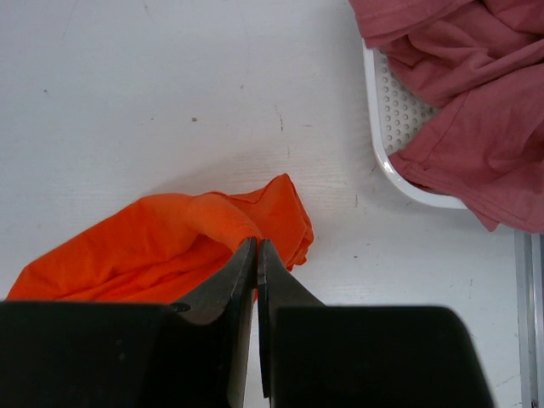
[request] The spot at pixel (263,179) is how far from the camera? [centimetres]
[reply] 42.1cm.
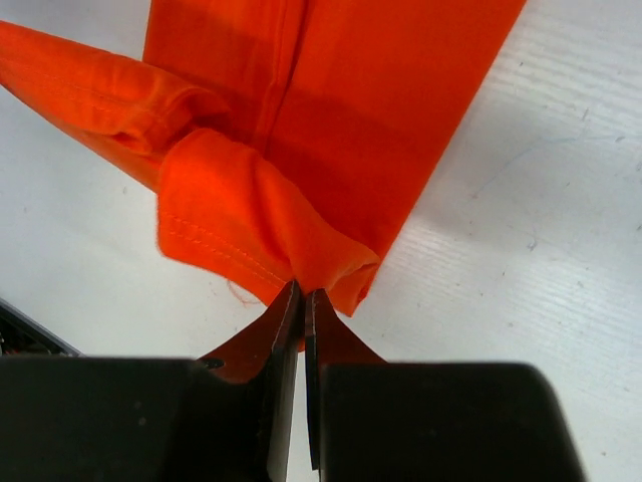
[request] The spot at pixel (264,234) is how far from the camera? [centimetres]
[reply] 14.8cm.
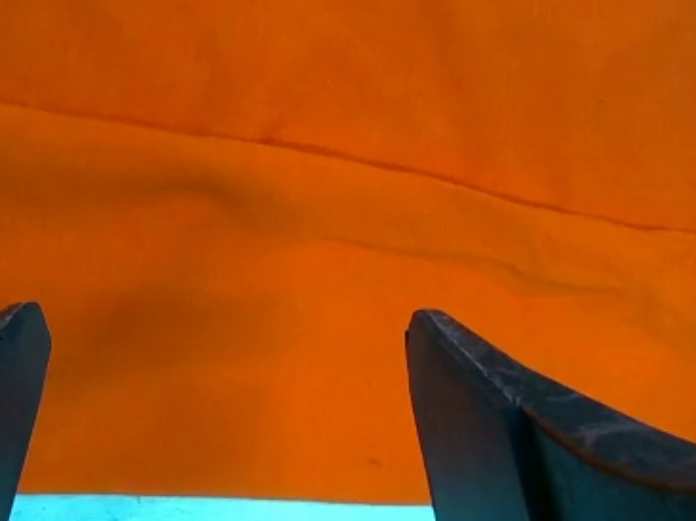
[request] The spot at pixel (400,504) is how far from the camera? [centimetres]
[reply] 24.1cm.
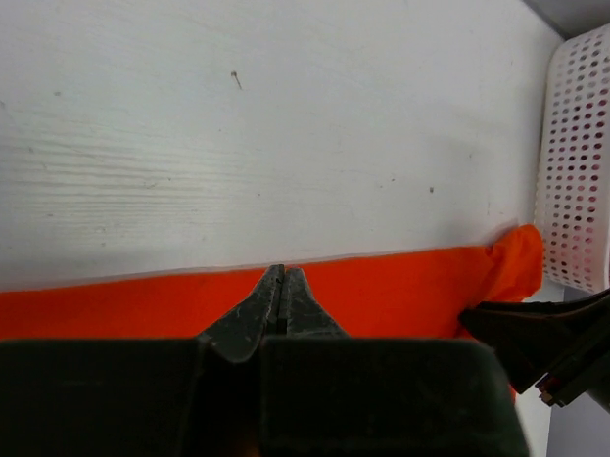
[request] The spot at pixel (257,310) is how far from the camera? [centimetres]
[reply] 9.7cm.
